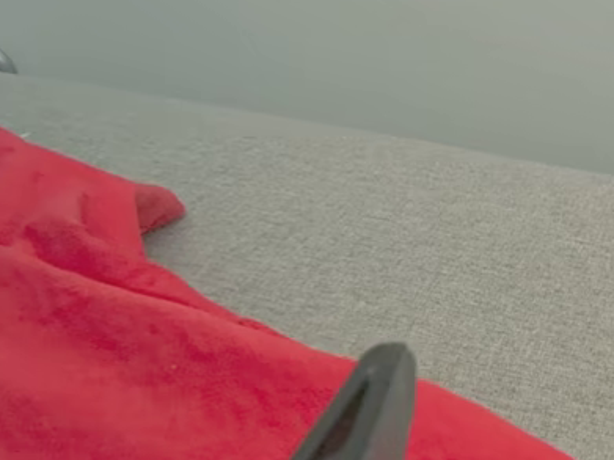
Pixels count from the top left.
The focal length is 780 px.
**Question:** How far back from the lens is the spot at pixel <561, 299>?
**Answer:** It's 29.5cm away.

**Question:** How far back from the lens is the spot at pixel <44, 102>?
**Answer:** It's 50.0cm away.

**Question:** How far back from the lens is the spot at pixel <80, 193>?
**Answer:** It's 32.8cm away.

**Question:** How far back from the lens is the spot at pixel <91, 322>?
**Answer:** It's 25.9cm away.

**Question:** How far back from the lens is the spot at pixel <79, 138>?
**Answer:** It's 45.1cm away.

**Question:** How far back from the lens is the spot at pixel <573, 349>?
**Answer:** It's 26.8cm away.

